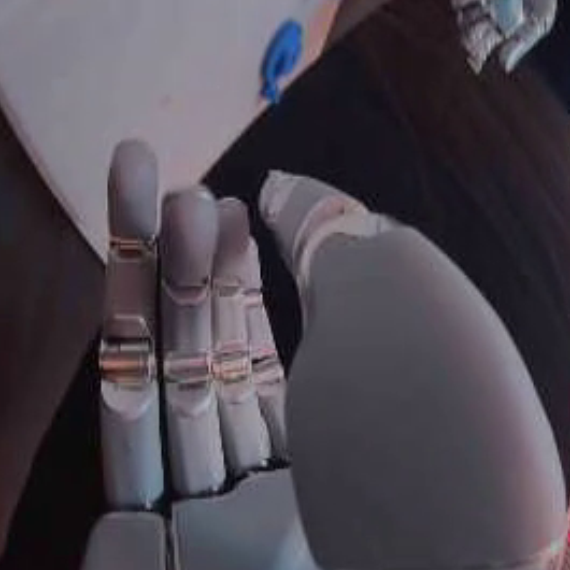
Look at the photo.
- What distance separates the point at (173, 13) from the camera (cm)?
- 13.9 cm
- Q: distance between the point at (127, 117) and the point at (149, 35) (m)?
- 0.043 m
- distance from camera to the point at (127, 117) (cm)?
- 15.8 cm
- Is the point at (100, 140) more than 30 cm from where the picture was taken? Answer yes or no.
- No
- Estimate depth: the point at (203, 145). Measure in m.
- 0.274 m
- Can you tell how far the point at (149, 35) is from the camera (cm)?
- 13.5 cm
